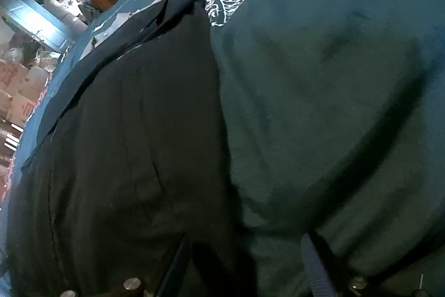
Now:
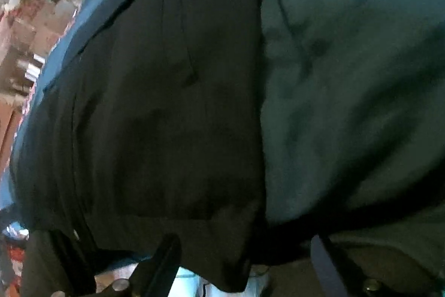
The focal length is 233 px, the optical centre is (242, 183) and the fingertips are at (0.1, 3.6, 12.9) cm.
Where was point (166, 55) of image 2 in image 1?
[126, 146]
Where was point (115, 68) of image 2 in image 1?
[82, 155]
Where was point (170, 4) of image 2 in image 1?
[128, 84]
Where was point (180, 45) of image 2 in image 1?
[140, 133]
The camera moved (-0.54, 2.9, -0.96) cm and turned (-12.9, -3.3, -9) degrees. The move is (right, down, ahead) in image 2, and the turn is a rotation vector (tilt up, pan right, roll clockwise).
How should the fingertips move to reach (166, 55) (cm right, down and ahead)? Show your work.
Same point in image 1: (126, 146)
Lens distortion: too large to triangulate
Depth ~ 15.8 cm
Right of the camera ~ -6.0 cm
Down from the camera ~ -10.1 cm
From the fingertips = (right, down, depth) - fingertips = (-6.0, -10.1, 15.8) - (0.1, 3.6, 12.9) = (-6.1, -13.7, 2.9) cm
Between the fingers? no
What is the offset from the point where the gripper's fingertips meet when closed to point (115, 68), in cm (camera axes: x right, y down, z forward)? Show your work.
Same point in image 1: (82, 155)
Lens distortion: large, but it has little effect on this depth
Corrected for the turn = (82, 155) rotated by (12.9, 3.3, 9) degrees = (102, 77)
Shift in x = 102 - 115 = -13 px
Pixels from centre = 102 - 242 = -140 px
Depth = (focal length * move right - pixels from centre * move ahead) / shift = (233 * (-0.54) - (-140) * (-0.96)) / (-13) = (-125.82 - 134.4) / (-13) = -260.22 / (-13) = 20.0 cm
Right of the camera ~ -13.6 cm
Down from the camera ~ -12.2 cm
From the fingertips = (right, down, depth) - fingertips = (-13.6, -12.2, 20.0) - (0.1, 3.6, 12.9) = (-13.7, -15.8, 7.1) cm
Between the fingers? no
